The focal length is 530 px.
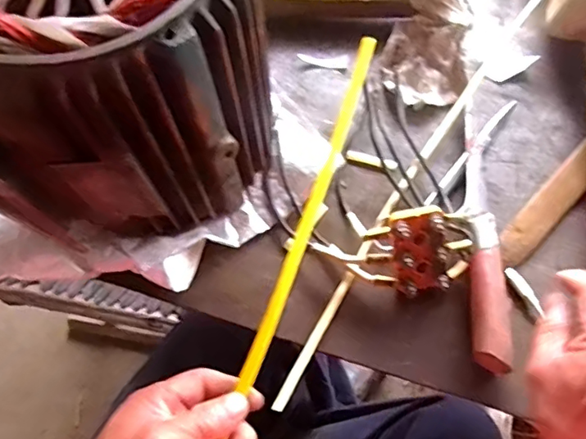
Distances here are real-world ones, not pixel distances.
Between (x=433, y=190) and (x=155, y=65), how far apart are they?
259 millimetres

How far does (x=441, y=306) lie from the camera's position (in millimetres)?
413

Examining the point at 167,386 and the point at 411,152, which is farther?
the point at 411,152

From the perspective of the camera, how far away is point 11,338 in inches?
41.70

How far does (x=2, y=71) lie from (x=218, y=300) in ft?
0.730

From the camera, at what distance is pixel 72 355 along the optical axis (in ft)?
3.449

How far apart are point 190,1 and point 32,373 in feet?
3.205

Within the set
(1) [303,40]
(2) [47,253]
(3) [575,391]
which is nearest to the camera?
(3) [575,391]

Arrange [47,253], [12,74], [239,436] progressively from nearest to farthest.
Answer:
[12,74] < [239,436] < [47,253]

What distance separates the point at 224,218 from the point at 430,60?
0.229 m

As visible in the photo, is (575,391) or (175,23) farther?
(575,391)

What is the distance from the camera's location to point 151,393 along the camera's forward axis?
0.357m

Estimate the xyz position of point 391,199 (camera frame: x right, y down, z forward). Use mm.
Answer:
(81, -17, 437)

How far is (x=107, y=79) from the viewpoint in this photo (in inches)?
9.81

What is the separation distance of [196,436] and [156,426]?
0.081 ft

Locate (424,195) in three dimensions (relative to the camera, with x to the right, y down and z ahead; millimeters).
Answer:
(110, -20, 438)

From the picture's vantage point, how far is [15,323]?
106.5 cm

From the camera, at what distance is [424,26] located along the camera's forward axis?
472 millimetres

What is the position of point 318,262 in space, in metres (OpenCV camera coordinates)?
(0.021, 0.034, 0.425)

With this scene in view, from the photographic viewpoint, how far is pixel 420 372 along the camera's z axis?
40.3 cm

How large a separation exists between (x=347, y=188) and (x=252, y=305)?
124 millimetres

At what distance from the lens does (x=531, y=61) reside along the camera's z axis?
19.06 inches

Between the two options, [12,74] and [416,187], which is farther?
[416,187]
